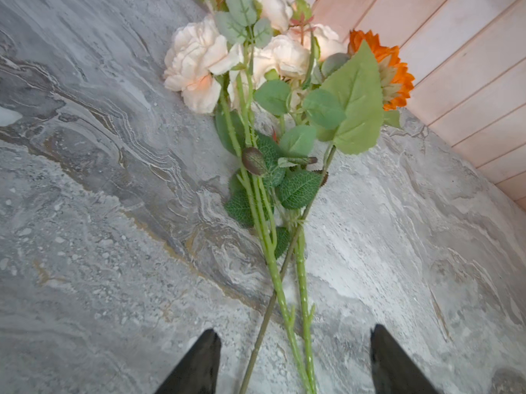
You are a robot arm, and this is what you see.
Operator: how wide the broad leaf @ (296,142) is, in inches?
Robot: The broad leaf @ (296,142): about 1.2 inches.
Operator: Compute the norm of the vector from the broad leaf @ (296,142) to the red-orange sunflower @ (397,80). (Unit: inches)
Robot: My estimate is 5.8 inches.
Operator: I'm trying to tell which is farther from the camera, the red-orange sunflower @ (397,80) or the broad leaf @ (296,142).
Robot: The red-orange sunflower is further.
